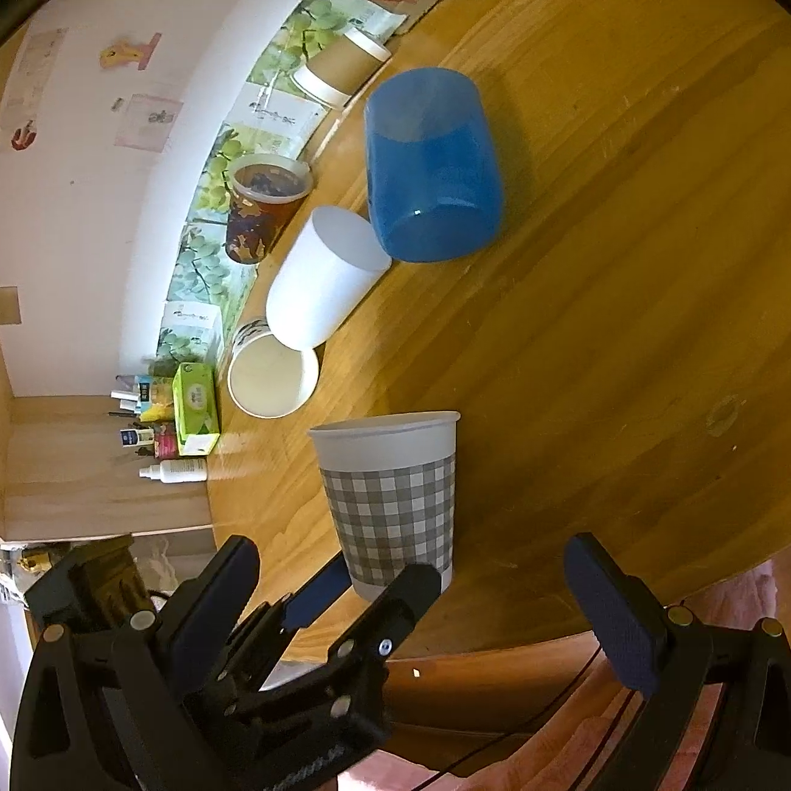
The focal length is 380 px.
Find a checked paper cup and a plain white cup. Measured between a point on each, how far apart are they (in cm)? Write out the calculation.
Checked paper cup: pixel (388, 468), depth: about 14.3 cm
Plain white cup: pixel (338, 259), depth: about 18.6 cm
Gap in the image plane: about 11.1 cm
Depth gap = 18.6 - 14.3 = 4.3 cm
Total distance = sqrt(gap in the image plane^2 + depth gap^2) = sqrt(11.1^2 + 4.3^2) = 11.9 cm
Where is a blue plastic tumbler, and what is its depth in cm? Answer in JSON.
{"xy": [432, 166], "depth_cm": 12.7}
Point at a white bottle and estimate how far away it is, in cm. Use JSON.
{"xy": [175, 471], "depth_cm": 56.8}
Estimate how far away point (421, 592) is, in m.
0.13
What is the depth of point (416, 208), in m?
0.13
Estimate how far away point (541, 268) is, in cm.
14.9
